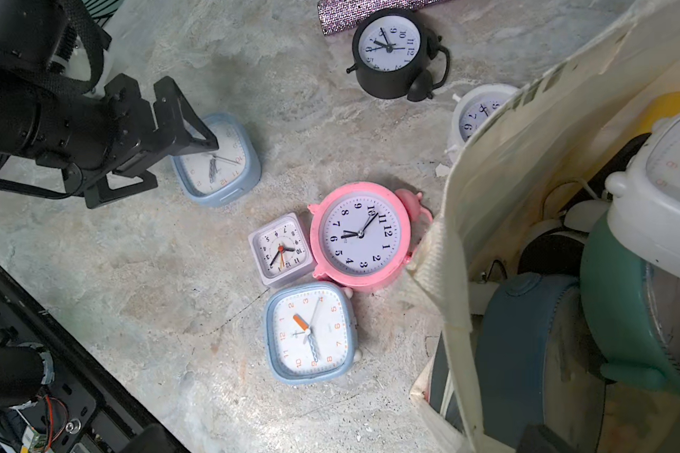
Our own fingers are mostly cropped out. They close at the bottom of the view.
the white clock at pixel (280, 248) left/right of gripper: Left
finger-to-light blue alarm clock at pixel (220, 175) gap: 15 in
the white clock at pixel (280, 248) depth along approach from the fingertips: 11 in
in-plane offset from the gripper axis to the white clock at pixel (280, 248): 3 in to the left and 4 in down
